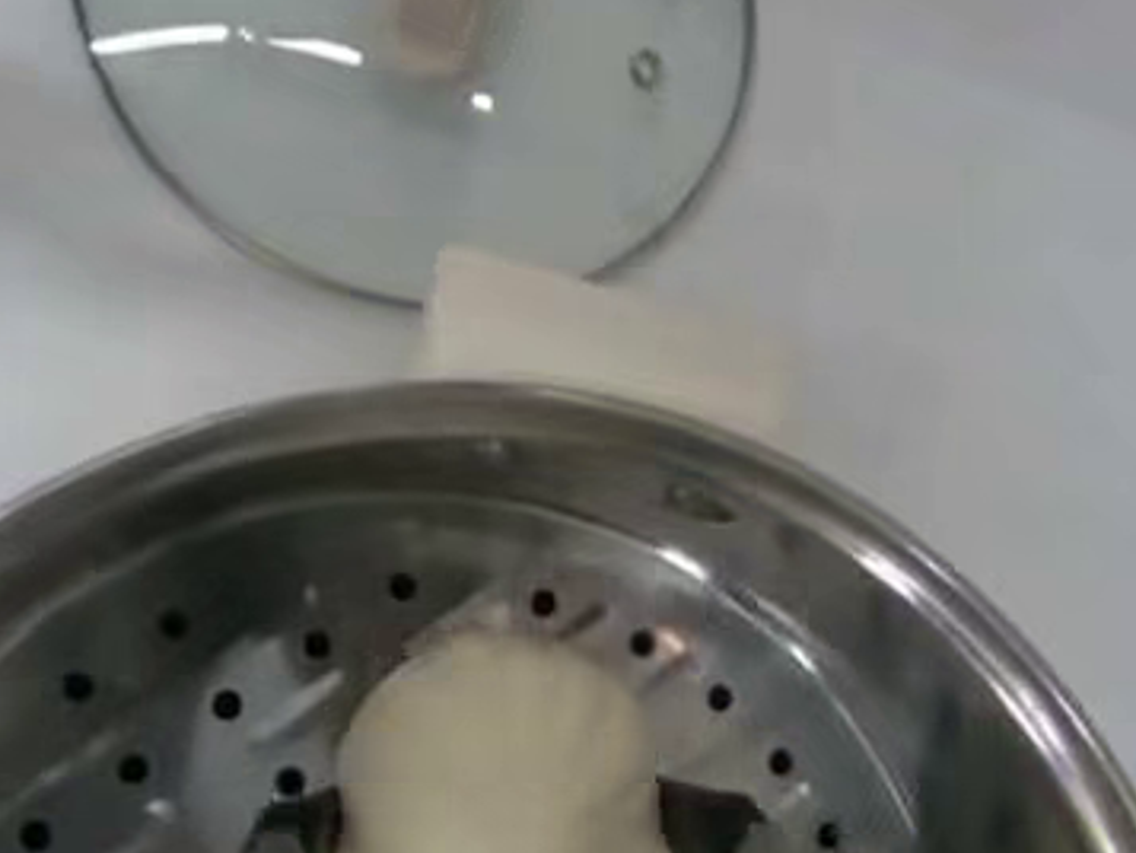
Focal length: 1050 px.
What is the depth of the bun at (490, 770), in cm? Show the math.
Physical size ≈ 7.3 cm
Endpoints: (338, 770), (657, 770)
Apparent size = 657 - 338 = 319 px
Distance from the camera = focal length × physical size / apparent size = 1050 × 7.3 / 319 = 24.0 cm
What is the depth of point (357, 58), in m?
0.43
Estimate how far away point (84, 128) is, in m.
0.41
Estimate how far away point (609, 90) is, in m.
0.44
